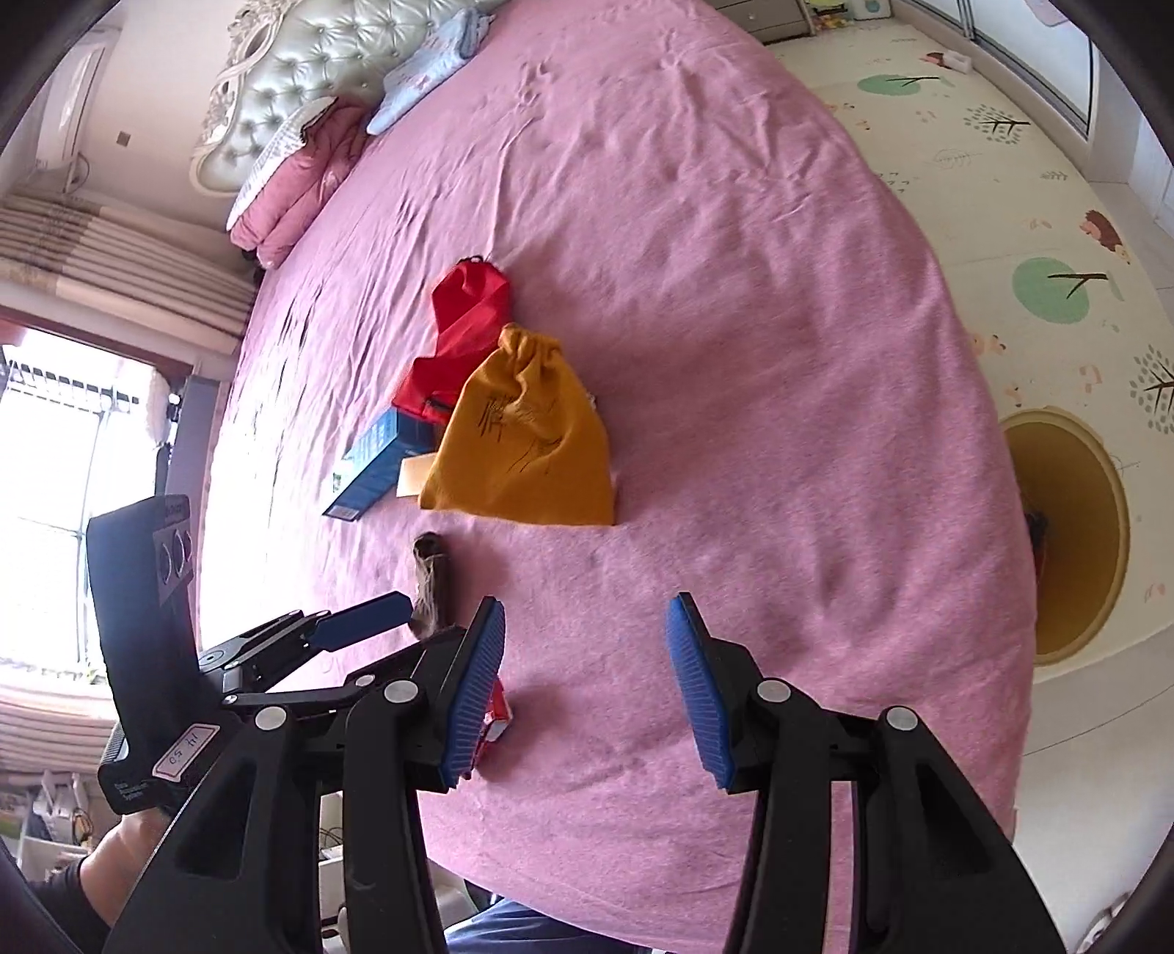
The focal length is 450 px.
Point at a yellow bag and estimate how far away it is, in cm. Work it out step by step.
Position in the image: (521, 439)
Endpoints: (515, 522), (544, 335)
Size in pixels = sqrt((544 - 515)^2 + (522 - 335)^2) = 189 px
Physical size ≈ 12.7 cm
Depth = focal length * physical size / size in pixels = 450 * 12.7 / 189 = 30.2 cm
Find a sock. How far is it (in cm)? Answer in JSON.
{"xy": [434, 579], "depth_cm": 35.0}
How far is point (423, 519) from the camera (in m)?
0.413
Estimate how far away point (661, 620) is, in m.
0.262
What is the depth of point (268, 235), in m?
1.234
